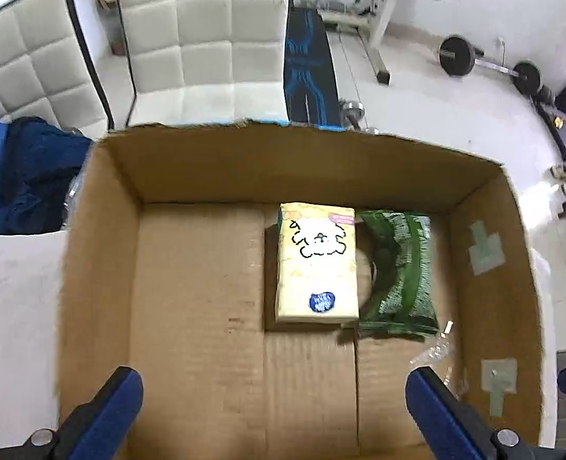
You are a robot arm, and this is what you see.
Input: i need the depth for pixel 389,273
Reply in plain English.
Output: From the lens, pixel 389,273 is about 25.9 centimetres away.
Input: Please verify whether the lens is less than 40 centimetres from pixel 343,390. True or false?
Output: True.
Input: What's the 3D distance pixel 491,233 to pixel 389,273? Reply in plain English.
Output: Pixel 491,233 and pixel 389,273 are 10.8 centimetres apart.
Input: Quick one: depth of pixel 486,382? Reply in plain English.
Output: The range from the camera to pixel 486,382 is 22.5 centimetres.
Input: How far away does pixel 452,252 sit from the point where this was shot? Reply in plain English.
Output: Seen from the camera, pixel 452,252 lies at a depth of 30.8 centimetres.
